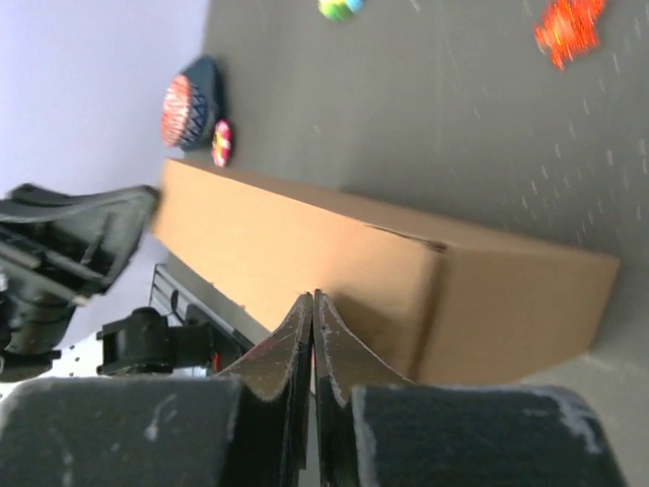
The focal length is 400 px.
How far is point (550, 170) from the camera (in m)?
0.265
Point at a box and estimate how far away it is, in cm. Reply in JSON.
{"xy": [456, 301], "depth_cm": 12.3}
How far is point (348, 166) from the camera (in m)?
0.417
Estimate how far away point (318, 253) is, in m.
0.154
